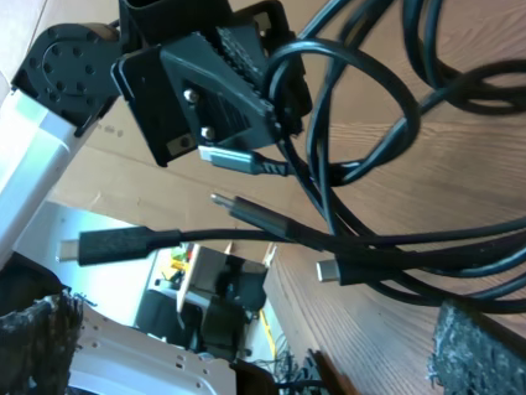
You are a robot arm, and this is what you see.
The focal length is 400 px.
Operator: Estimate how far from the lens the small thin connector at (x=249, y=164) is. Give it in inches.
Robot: 7.0 inches
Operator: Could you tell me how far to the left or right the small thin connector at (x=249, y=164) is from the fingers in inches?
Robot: left by 0.2 inches
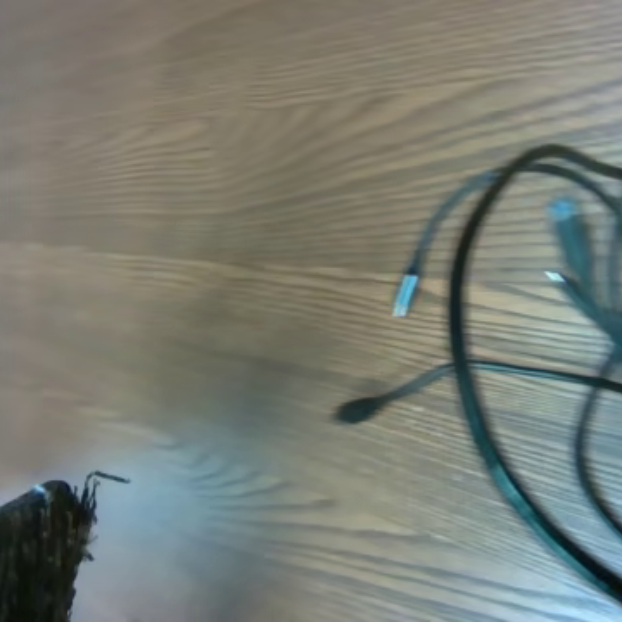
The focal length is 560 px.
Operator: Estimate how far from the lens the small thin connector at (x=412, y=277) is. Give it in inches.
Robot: 14.4 inches
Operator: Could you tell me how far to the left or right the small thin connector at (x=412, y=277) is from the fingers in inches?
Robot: right by 1.0 inches
